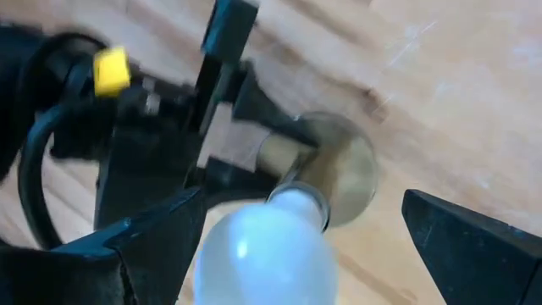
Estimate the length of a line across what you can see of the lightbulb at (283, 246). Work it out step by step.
True size ~ 5.0 cm
Opposite edges: (202, 246), (329, 246)
Size in pixels = 329 - 202 = 127 px
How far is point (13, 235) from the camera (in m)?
0.402
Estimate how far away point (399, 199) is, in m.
0.227
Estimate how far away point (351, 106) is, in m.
0.219
